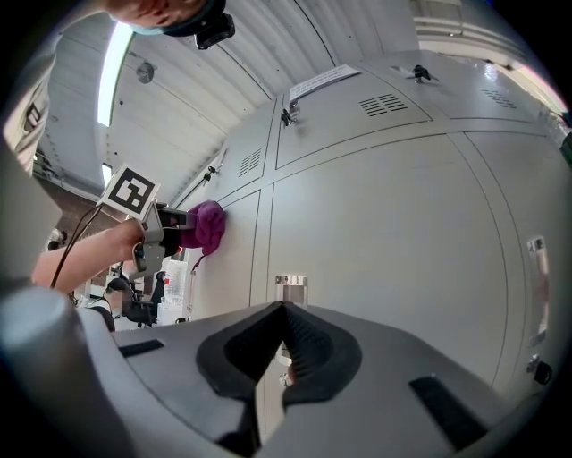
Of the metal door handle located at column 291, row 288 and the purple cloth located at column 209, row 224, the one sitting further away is the purple cloth.
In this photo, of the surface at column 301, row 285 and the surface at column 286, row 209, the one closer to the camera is the surface at column 301, row 285.
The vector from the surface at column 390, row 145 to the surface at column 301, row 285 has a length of 19 centimetres.
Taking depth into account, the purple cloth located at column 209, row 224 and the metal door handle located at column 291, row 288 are 20 centimetres apart.
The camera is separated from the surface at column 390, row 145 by 12 centimetres.
